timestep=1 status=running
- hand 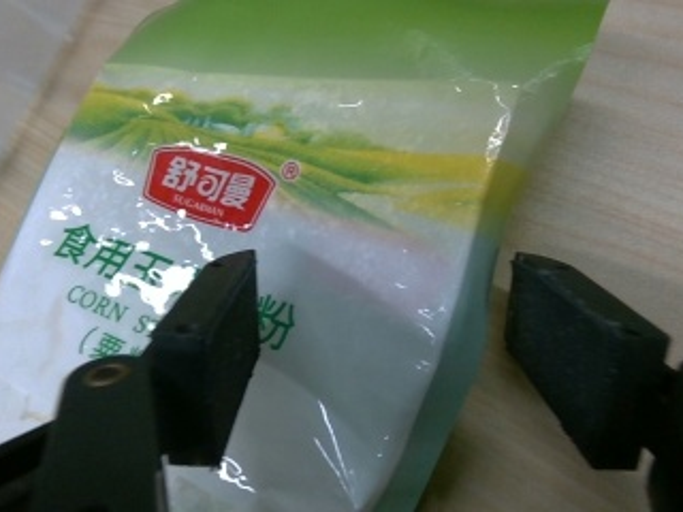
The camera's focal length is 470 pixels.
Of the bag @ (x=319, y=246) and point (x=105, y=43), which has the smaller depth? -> bag @ (x=319, y=246)
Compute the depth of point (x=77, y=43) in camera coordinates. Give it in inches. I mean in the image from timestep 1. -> 7.2
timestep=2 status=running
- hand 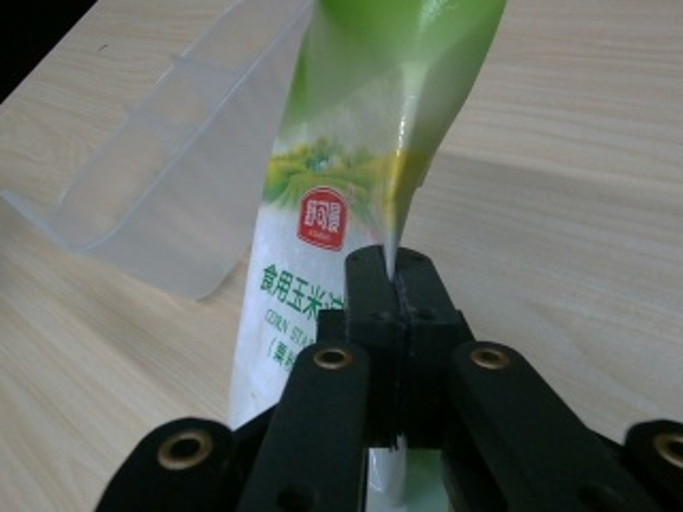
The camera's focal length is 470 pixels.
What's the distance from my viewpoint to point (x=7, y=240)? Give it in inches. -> 16.5
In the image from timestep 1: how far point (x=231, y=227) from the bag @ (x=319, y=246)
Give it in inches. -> 1.0
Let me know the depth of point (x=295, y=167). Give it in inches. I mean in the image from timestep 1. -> 4.4
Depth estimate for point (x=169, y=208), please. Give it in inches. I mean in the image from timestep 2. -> 9.1
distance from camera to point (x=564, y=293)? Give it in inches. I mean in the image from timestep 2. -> 8.6
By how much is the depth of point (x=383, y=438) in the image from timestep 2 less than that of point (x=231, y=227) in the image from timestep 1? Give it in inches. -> 1.3
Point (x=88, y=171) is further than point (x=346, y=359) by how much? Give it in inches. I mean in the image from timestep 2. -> 10.1
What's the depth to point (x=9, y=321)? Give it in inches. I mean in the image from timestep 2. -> 14.2
